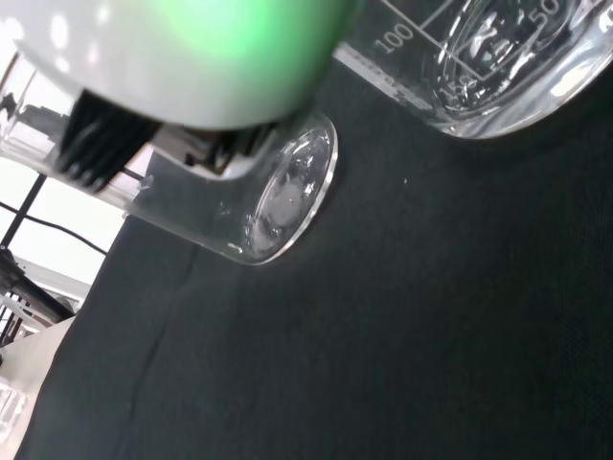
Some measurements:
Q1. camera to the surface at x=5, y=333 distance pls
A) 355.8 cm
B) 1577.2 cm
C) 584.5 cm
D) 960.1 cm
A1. A)

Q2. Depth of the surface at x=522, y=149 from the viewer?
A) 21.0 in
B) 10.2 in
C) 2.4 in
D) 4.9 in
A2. D)

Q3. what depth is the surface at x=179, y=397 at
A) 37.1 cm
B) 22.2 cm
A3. B)

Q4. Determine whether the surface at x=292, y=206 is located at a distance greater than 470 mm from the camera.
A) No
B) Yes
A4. A)

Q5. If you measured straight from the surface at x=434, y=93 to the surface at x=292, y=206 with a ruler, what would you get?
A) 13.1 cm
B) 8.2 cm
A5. B)

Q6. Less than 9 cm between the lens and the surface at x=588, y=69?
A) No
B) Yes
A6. A)

